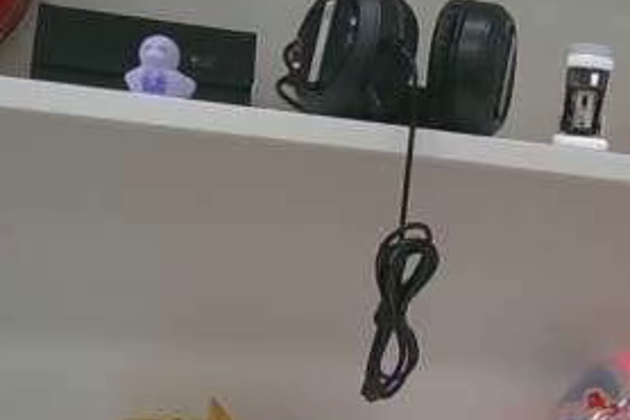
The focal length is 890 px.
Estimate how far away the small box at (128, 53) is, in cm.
65.1
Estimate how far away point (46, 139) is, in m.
0.757
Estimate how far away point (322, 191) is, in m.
0.811
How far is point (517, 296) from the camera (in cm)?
86.5
